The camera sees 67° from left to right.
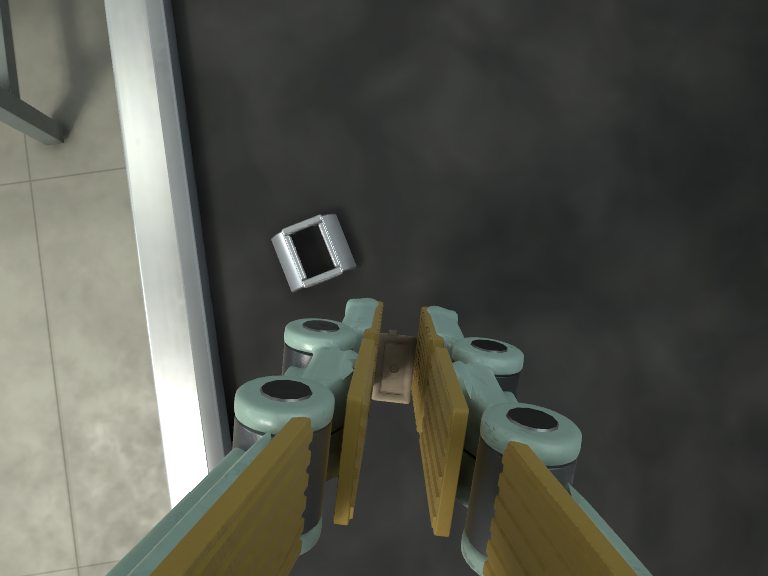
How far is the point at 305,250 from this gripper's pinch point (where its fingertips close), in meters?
0.090

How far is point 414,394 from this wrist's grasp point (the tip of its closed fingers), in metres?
0.015

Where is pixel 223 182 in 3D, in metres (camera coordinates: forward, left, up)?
(0.266, 0.073, 0.048)

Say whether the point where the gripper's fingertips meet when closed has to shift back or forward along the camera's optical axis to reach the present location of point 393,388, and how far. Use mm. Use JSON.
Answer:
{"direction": "forward", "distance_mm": 22}

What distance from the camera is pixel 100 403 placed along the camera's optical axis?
3.936 feet

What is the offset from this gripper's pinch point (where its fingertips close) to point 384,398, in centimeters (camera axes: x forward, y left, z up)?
(2.1, 0.4, -1.5)

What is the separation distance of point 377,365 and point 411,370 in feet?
0.043

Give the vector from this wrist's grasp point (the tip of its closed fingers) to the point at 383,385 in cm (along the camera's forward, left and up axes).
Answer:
(2.2, 0.5, -1.1)

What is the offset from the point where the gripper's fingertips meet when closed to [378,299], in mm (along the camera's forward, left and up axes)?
(67, 7, 21)

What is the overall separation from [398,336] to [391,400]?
0.024 metres

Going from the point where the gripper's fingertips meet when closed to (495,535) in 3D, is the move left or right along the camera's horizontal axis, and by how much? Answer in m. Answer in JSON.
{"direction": "right", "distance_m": 0.018}

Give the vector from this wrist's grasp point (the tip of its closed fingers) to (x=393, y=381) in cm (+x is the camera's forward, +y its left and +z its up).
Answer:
(2.2, 0.1, -0.9)

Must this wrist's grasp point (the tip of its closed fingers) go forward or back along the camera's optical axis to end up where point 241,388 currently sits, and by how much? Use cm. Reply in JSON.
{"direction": "back", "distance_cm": 7.6}

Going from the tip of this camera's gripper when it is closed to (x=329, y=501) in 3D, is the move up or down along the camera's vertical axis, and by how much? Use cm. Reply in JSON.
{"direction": "down", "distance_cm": 6.9}

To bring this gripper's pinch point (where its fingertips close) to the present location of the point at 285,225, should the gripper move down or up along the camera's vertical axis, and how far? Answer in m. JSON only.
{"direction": "up", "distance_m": 0.055}

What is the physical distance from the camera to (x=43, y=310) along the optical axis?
1206mm

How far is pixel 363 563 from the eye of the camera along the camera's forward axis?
260 millimetres

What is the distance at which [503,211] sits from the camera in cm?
26.9

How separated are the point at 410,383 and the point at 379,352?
0.65 inches

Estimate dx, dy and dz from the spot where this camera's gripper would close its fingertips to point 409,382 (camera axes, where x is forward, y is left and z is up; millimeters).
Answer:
(22, -5, -10)
